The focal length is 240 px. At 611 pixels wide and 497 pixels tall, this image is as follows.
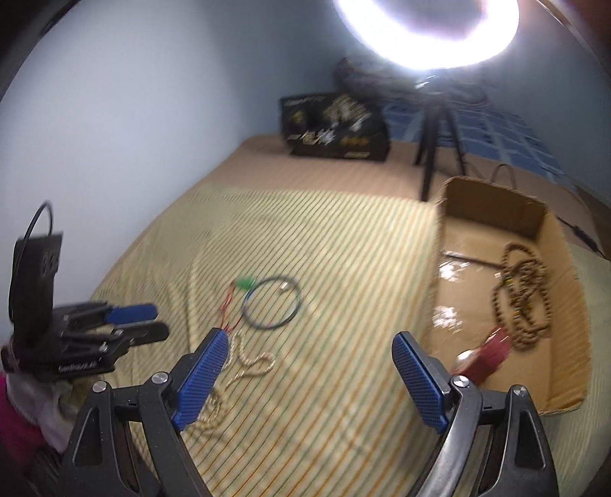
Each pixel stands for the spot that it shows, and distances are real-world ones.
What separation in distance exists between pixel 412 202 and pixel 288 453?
13.99 inches

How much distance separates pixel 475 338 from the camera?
0.572 feet

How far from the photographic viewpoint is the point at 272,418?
0.178 m

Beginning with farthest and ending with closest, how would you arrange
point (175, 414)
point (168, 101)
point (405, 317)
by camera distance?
1. point (168, 101)
2. point (405, 317)
3. point (175, 414)

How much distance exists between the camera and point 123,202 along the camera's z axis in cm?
41.2

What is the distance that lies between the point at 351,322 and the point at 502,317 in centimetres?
16.5

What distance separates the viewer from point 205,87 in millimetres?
463

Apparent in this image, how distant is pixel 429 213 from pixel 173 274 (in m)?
0.402

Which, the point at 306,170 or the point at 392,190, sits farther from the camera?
the point at 306,170

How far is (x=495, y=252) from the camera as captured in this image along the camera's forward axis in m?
0.226

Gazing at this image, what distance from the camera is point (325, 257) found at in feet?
0.949

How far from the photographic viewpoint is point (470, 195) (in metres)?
0.247

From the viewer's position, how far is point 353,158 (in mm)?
450

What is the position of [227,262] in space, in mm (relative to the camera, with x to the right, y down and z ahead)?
(-114, -5, 322)

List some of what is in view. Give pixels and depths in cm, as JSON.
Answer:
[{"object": "red watch", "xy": [485, 356], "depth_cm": 11.7}]

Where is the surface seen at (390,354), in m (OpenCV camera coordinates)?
(0.076, 0.081, 0.196)

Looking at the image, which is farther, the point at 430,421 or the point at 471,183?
the point at 471,183

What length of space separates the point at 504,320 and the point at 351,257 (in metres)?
0.195
